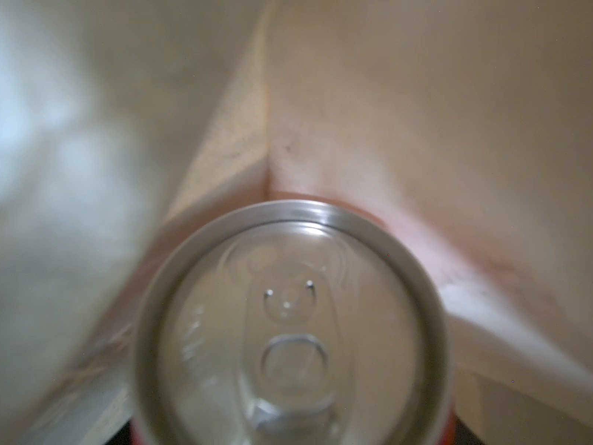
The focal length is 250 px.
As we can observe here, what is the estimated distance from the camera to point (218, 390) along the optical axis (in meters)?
0.074

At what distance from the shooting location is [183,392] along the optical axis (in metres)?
0.069

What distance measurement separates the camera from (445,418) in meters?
0.064

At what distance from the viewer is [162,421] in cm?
6.4

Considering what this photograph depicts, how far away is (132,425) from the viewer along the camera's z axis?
61 millimetres

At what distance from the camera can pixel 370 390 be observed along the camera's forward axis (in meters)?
0.071

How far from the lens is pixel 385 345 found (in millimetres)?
79

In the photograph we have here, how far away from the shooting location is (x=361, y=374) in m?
0.073

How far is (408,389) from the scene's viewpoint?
0.072 m
